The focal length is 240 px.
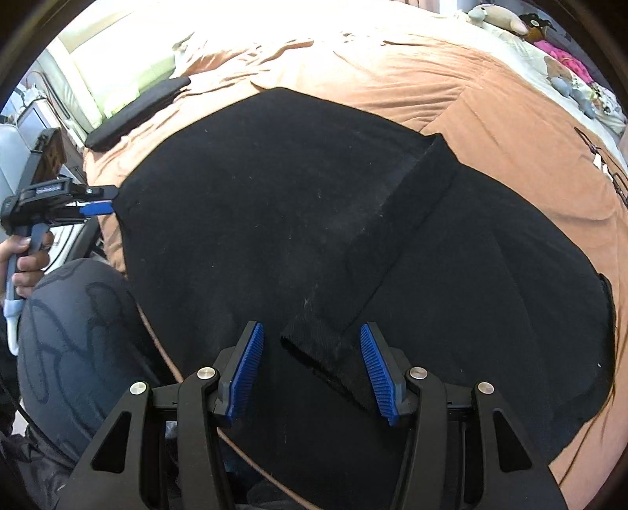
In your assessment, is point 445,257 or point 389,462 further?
point 445,257

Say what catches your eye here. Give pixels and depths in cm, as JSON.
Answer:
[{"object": "pants", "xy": [392, 235], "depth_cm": 13.1}]

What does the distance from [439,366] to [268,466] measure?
0.10m

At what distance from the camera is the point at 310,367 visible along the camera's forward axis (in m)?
0.11

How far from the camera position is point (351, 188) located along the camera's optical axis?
0.15m

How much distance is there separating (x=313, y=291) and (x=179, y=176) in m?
0.16

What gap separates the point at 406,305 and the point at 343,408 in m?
0.06

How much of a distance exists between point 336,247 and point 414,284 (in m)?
0.05

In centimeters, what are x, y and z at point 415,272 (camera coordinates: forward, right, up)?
(12.5, 5.7, -0.5)

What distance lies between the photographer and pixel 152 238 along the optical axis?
158mm

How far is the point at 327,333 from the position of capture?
11.6cm

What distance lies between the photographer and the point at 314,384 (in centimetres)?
10.9

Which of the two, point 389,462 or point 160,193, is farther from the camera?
point 160,193

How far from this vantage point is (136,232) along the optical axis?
0.17 m

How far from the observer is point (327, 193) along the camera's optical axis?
0.15m

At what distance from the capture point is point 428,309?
0.12 metres

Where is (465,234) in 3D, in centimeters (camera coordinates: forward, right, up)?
(12.7, 9.5, 1.8)

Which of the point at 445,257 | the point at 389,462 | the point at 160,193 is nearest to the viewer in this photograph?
the point at 389,462
